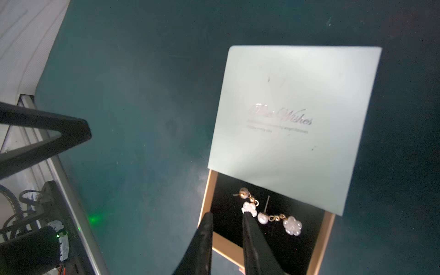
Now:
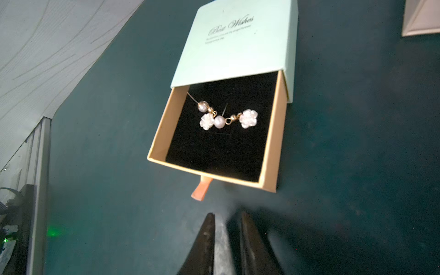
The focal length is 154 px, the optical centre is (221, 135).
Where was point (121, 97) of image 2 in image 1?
[125, 105]
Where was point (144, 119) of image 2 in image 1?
[164, 150]
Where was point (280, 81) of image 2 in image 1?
[328, 223]
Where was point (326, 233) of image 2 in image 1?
out of view
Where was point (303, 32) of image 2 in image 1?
hidden
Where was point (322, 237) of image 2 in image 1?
out of view
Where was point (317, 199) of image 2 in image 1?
out of view
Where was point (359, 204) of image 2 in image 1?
out of view
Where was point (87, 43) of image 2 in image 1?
out of view
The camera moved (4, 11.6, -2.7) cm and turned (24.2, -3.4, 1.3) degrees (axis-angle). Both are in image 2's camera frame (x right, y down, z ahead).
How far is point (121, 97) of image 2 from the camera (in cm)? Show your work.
In image 1: (125, 105)
Lens distortion: small
Corrected for the turn = (125, 105) rotated by (-24.2, 3.4, -1.3) degrees = (136, 173)
Shift in y = 173 - 97 = 76 px
Pixels from centre = 173 - 135 = 38 px
Depth = (focal length * move down - pixels from centre * move ahead) / shift = (154 * 11.6 - 38 * (-2.7)) / 76 = (1786.4 - (-102.6)) / 76 = 1889 / 76 = 24.9 cm
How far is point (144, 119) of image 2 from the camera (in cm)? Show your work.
In image 1: (164, 150)
Lens distortion: small
Corrected for the turn = (164, 150) rotated by (-24.2, 3.4, -1.3) degrees = (168, 223)
Shift in y = 223 - 119 = 104 px
Pixels from centre = 223 - 135 = 88 px
Depth = (focal length * move down - pixels from centre * move ahead) / shift = (154 * 11.6 - 88 * (-2.7)) / 104 = (1786.4 - (-237.6)) / 104 = 2024 / 104 = 19.5 cm
